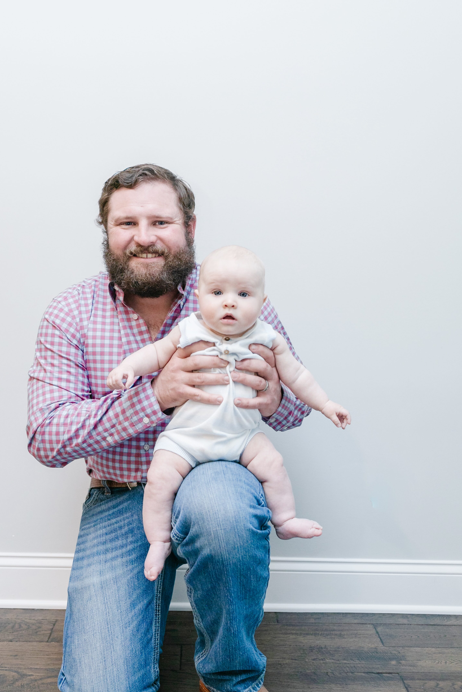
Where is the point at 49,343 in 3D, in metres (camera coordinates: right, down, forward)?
(-0.51, -0.01, 1.62)

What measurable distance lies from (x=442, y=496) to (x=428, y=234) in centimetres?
94

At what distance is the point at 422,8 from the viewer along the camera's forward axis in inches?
76.4

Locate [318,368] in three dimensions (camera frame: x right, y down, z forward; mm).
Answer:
(310, 80, 2060)

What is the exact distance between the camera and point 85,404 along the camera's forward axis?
59.8 inches

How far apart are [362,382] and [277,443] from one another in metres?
0.37

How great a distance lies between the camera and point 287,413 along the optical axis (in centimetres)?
171

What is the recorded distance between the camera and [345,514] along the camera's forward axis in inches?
82.9

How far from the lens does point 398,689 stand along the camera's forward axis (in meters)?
1.59

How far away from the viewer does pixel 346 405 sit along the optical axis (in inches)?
81.4

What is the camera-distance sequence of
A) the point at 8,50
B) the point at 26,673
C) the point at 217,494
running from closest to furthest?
the point at 217,494, the point at 26,673, the point at 8,50

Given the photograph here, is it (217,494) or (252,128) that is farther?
(252,128)

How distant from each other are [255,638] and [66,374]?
1052 millimetres

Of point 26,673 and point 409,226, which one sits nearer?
point 26,673

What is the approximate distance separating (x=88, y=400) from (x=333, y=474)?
98 centimetres

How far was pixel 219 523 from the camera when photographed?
1307 mm

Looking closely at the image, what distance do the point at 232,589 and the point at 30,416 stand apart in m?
0.70

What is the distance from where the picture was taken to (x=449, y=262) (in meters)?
2.04

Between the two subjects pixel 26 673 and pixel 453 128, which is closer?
pixel 26 673

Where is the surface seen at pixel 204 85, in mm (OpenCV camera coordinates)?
(-88, -864, 1944)

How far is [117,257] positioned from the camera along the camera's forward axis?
1682 millimetres

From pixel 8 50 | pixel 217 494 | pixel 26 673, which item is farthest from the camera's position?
pixel 8 50

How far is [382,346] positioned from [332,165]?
25.5 inches
